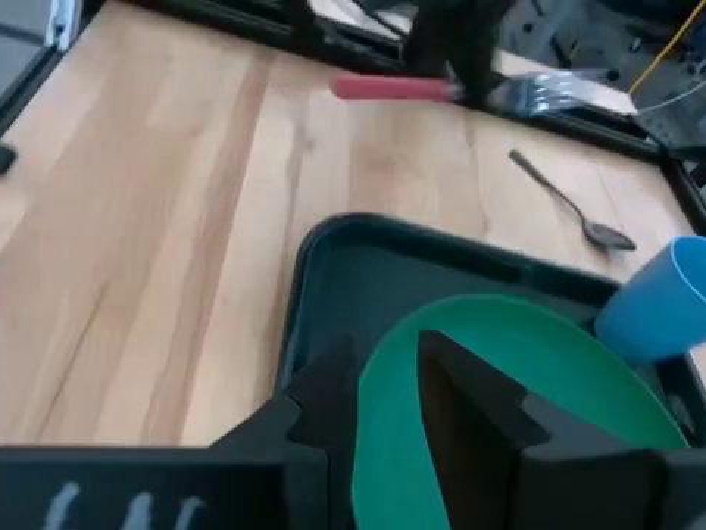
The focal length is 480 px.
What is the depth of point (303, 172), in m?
0.431
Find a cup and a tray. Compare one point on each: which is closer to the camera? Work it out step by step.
Cup: pixel (692, 296), depth ≈ 33.0 cm
Tray: pixel (381, 265), depth ≈ 38.8 cm
Compare the depths: 33.0 < 38.8
Closer to the camera: cup
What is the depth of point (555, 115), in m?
0.604
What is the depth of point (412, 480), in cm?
28.5
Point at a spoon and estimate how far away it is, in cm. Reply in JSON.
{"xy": [603, 236], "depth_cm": 49.2}
